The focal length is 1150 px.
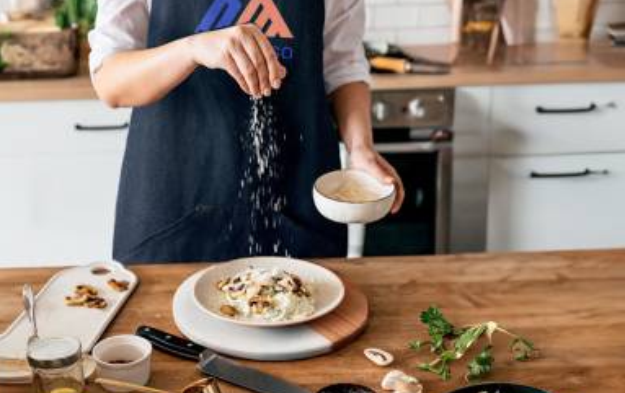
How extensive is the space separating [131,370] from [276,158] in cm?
100

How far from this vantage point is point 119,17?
2629 millimetres

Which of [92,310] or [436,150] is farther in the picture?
[436,150]

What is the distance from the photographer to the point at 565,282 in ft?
7.72

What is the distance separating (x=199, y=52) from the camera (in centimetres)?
220

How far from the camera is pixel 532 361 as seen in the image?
203 centimetres

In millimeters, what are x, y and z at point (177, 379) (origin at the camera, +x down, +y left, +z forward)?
(309, 229, 1938)

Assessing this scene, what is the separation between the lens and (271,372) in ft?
6.48

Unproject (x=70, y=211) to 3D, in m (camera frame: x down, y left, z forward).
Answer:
(0.05, 0.87, 4.12)

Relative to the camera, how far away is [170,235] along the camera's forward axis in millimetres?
2748

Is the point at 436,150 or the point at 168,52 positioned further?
the point at 436,150

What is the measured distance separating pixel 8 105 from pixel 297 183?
1554 mm

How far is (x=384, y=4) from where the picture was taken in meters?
4.73

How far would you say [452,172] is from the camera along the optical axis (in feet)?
13.9

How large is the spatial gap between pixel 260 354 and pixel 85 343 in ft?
1.04

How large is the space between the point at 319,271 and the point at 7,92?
198 cm

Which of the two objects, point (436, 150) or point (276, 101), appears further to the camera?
point (436, 150)

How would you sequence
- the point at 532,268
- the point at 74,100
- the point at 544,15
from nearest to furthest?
the point at 532,268, the point at 74,100, the point at 544,15

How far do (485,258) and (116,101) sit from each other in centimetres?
88

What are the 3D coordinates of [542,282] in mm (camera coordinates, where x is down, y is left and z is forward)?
(175, -464, 2347)

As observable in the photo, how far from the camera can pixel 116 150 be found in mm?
4071

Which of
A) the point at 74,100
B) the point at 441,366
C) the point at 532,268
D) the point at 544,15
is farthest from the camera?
the point at 544,15

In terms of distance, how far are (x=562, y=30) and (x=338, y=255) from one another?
2316 mm
